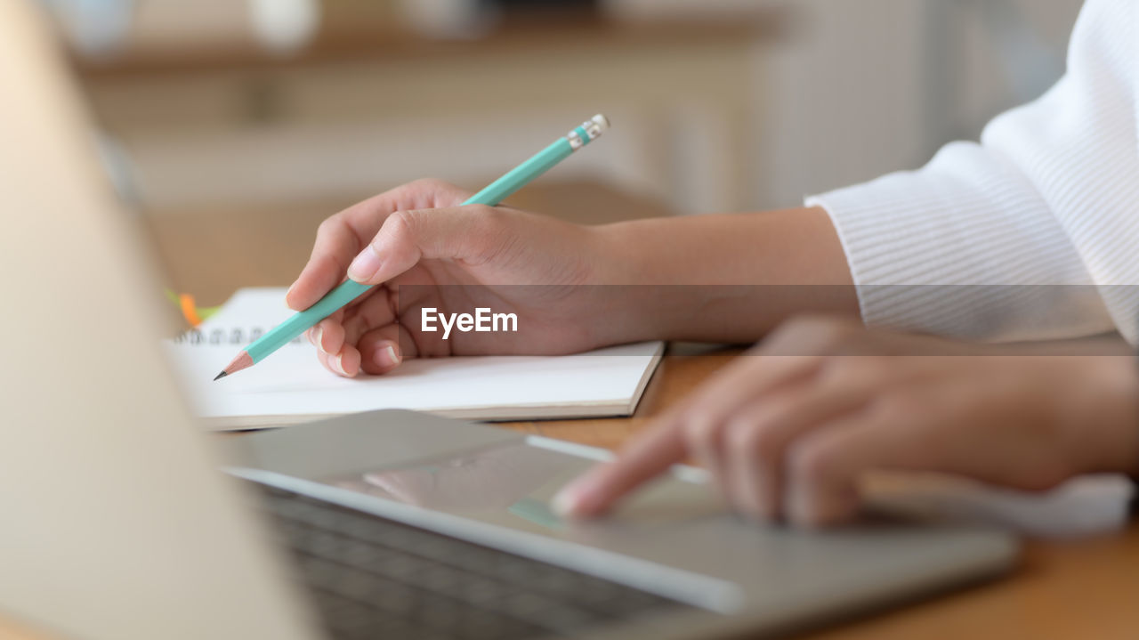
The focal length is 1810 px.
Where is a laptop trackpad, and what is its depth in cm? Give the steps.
Pixel: (519, 489)
Edges: (320, 478), (720, 502)
Span in pixels = sqrt((720 - 320)^2 + (502 - 478)^2) = 401 px
Real span: about 11.3 cm
Depth = focal length * real span / span in pixels = 1810 * 11.3 / 401 = 51.0 cm
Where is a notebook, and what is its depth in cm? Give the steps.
Pixel: (398, 387)
Edges: (172, 363), (643, 387)
Span in pixels = sqrt((643 - 172)^2 + (387 - 363)^2) = 472 px
Real span: about 17.3 cm
Depth = focal length * real span / span in pixels = 1810 * 17.3 / 472 = 66.3 cm
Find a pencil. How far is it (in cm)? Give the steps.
Pixel: (358, 288)
Edges: (218, 377), (607, 121)
Span in pixels = sqrt((607 - 218)^2 + (377 - 121)^2) = 466 px
Real span: about 18.5 cm
Depth = focal length * real span / span in pixels = 1810 * 18.5 / 466 = 71.9 cm
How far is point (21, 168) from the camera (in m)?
0.485
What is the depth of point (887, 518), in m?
0.475
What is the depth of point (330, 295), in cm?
69.9
